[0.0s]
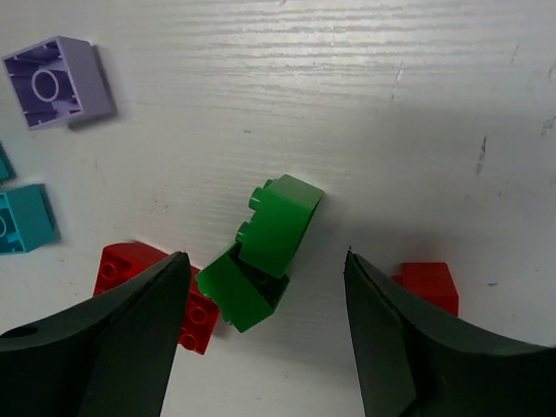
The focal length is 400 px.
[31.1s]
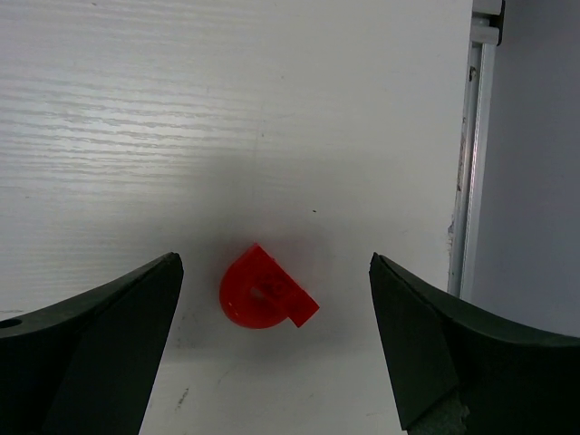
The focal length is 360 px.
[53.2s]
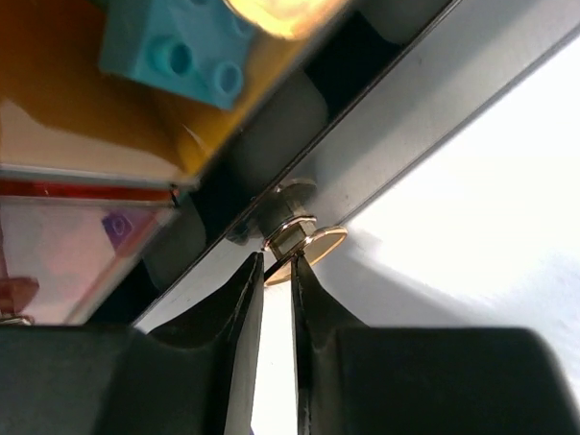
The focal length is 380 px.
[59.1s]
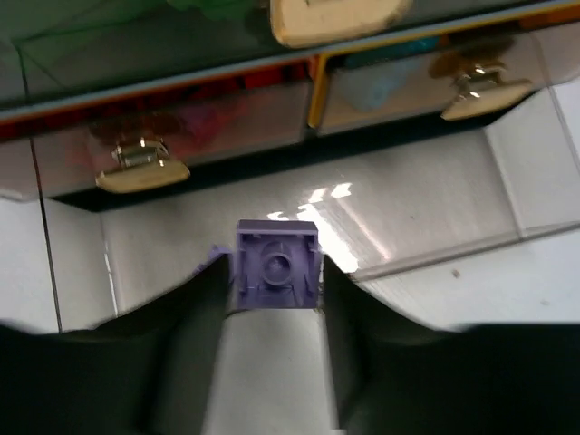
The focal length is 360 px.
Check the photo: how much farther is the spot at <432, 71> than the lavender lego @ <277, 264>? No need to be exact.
22 millimetres
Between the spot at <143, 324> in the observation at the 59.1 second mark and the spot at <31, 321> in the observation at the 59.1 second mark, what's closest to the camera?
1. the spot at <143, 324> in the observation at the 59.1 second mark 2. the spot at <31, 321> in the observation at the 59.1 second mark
1
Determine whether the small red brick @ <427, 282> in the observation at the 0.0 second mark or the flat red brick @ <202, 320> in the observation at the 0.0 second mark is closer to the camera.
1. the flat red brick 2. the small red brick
2
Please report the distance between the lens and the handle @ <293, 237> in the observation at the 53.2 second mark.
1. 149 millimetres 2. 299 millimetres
1
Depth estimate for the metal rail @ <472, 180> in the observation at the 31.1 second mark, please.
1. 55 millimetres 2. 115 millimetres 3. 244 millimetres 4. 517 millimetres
3
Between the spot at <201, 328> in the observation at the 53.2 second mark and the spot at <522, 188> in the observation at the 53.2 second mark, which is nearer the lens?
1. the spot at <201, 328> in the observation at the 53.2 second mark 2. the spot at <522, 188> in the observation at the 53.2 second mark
1
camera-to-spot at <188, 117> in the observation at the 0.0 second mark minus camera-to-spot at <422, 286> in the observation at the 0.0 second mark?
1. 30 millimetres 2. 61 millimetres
1
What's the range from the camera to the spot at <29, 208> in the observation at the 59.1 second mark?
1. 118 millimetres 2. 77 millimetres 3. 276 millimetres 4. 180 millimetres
3
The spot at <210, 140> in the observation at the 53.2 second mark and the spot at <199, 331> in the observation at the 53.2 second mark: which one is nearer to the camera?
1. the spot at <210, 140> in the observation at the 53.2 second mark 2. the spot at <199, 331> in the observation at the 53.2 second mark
2
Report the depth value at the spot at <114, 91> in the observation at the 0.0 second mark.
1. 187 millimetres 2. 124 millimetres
1
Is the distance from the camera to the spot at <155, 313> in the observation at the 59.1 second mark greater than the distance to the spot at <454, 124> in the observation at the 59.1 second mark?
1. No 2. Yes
1
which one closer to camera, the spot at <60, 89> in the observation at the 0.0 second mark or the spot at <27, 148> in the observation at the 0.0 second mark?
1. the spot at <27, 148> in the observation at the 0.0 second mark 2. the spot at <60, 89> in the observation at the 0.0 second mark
2
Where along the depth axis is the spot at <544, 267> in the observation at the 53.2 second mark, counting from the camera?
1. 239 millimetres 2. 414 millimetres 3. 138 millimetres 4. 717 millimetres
3
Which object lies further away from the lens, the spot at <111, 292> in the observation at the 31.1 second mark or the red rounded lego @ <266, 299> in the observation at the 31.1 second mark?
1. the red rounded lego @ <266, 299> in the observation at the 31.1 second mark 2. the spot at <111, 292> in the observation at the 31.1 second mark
1
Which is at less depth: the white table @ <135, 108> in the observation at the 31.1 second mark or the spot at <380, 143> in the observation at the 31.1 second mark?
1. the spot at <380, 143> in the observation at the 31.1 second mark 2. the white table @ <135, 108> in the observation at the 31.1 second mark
2
